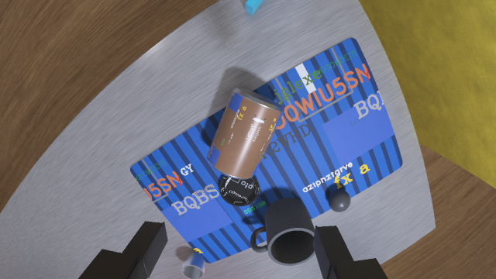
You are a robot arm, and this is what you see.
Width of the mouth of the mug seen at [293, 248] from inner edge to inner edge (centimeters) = 7.0
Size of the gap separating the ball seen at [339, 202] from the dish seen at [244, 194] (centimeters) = 12.0
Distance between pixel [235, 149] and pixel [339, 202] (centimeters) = 20.0
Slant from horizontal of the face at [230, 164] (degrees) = 6
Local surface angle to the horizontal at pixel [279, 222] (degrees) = 90
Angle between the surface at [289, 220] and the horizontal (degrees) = 90
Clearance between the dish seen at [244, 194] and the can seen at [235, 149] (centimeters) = 1.1
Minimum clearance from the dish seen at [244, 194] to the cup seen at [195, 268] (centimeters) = 13.9
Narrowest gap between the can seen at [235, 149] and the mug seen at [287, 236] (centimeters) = 8.0
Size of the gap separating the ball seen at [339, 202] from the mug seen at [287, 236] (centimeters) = 3.8
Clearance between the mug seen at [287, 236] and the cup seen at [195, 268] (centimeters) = 11.7
